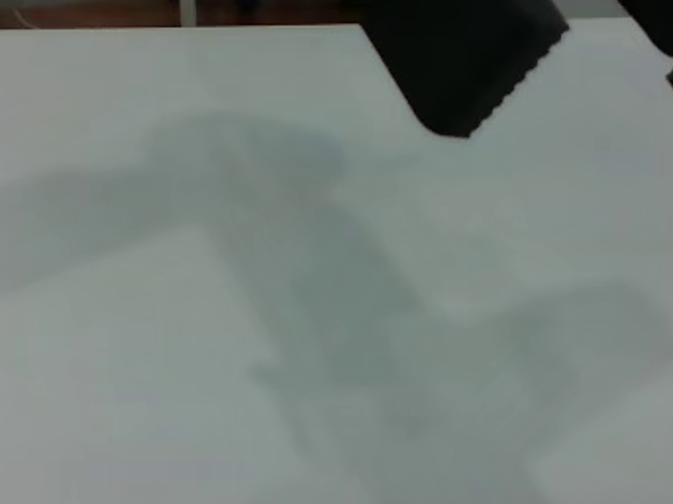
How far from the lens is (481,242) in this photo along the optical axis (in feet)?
1.69

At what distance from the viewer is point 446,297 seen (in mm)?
481

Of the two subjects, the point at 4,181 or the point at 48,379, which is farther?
the point at 4,181

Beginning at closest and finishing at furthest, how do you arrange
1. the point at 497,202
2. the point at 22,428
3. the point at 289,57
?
the point at 22,428
the point at 497,202
the point at 289,57

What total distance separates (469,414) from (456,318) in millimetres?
53

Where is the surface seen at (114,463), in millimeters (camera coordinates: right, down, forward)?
(-74, 71, 395)

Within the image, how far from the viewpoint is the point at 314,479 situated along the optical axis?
0.40 metres

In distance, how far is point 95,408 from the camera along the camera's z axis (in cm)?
41.3

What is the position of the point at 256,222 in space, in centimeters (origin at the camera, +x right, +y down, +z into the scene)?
(-3.4, -1.3, 50.6)

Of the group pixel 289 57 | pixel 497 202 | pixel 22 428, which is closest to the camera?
pixel 22 428

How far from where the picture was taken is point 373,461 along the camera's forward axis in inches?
16.02

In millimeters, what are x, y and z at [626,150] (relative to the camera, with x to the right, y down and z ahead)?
(142, -50, 584)

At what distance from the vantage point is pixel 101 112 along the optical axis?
561 mm

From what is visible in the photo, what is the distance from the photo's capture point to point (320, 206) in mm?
520

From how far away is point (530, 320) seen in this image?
475mm

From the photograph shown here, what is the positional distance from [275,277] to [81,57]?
189 millimetres

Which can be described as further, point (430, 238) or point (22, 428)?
point (430, 238)

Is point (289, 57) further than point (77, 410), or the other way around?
point (289, 57)

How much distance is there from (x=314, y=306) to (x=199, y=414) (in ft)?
0.24

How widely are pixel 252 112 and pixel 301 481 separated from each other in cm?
23.1

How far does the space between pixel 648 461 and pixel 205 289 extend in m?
0.18

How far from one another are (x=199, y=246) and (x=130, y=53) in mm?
159

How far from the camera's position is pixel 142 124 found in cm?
55.7
